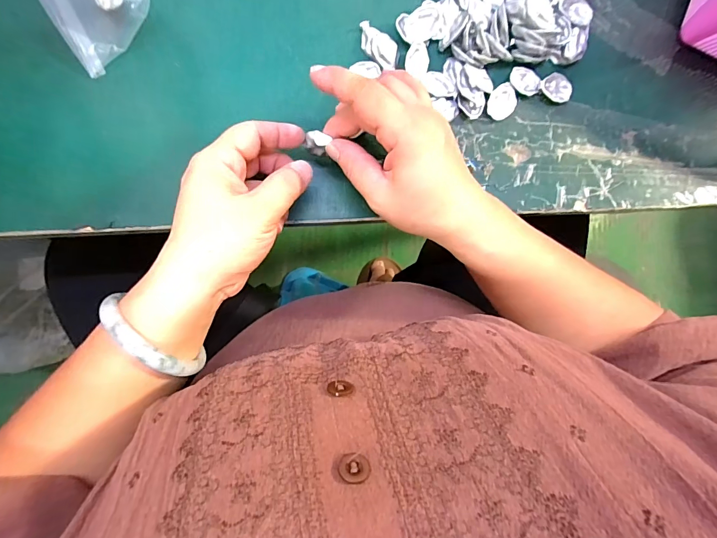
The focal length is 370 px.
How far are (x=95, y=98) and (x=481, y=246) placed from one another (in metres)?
0.297

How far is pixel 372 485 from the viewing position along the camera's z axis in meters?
0.149

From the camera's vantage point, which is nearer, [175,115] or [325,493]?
[325,493]

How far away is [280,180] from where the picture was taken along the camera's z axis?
0.740ft

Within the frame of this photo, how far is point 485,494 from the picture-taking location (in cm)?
14.2

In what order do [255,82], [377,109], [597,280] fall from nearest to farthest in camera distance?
[377,109]
[597,280]
[255,82]

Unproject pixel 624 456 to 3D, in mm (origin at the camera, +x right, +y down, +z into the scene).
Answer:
(106, 74, 149)

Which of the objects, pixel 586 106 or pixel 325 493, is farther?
pixel 586 106

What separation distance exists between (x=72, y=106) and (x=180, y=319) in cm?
19.6

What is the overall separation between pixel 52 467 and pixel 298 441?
0.479 feet

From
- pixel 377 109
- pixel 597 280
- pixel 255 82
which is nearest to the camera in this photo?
pixel 377 109

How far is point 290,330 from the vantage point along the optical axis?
0.987 feet

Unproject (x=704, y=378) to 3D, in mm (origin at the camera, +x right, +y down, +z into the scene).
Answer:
(199, 63, 216)

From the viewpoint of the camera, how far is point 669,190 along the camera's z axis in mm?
314

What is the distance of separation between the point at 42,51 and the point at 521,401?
0.389 metres

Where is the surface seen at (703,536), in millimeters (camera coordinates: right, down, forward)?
(116, 90, 126)

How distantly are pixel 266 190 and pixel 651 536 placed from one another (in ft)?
0.739

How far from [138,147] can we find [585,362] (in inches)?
13.01

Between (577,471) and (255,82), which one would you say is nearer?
(577,471)

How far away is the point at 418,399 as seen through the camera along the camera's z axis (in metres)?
0.176

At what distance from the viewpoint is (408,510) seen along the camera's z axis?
0.141 metres

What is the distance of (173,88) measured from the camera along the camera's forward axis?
282mm

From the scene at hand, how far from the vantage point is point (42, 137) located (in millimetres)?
272
